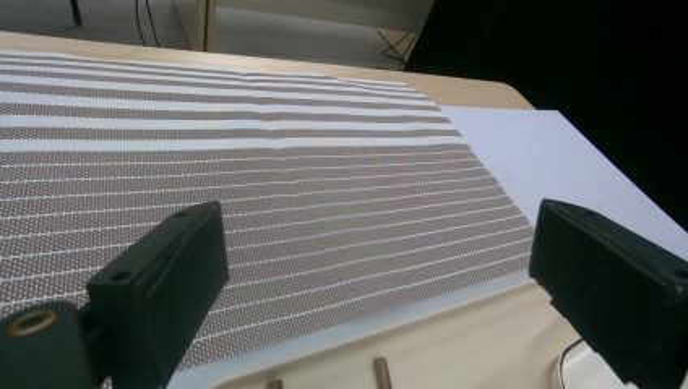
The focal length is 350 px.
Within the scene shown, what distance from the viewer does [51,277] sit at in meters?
0.177

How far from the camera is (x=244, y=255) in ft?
0.724

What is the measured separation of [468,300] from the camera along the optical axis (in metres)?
0.242

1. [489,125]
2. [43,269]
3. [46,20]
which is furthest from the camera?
[46,20]

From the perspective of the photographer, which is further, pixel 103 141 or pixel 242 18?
pixel 242 18

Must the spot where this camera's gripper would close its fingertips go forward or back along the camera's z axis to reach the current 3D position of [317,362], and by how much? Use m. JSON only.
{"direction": "forward", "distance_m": 0.076}

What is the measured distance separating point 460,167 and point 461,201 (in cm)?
5.0

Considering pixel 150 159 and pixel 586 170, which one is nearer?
pixel 150 159

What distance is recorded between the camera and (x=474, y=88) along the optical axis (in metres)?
0.557

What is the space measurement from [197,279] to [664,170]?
1.368 metres

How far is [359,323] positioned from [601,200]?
368mm

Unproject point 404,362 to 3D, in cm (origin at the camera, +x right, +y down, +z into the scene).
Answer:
(3.7, 10.0, 20.7)

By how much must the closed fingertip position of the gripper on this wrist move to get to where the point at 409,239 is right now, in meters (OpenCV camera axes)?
(0.042, 0.029, 0.163)

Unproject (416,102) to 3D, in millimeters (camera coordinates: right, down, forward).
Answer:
(88, -109, 422)

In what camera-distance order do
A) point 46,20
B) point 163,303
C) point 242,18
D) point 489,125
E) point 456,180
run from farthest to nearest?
point 242,18 → point 46,20 → point 489,125 → point 456,180 → point 163,303

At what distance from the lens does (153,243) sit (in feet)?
0.229

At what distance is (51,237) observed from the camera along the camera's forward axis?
18.9cm

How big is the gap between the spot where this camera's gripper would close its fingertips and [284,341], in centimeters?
12.0

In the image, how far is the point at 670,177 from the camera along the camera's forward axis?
1.018 metres

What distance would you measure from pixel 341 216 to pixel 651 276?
0.697ft

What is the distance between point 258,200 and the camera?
249 mm

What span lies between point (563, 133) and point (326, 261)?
44.8cm

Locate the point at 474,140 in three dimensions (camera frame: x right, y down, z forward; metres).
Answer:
(0.154, -0.063, 0.410)

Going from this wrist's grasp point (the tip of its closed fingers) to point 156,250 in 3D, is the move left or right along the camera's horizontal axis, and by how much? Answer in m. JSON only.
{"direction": "left", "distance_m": 0.046}

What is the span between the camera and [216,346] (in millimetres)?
182

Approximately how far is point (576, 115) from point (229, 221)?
4.427 ft

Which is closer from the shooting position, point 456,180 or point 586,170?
point 456,180
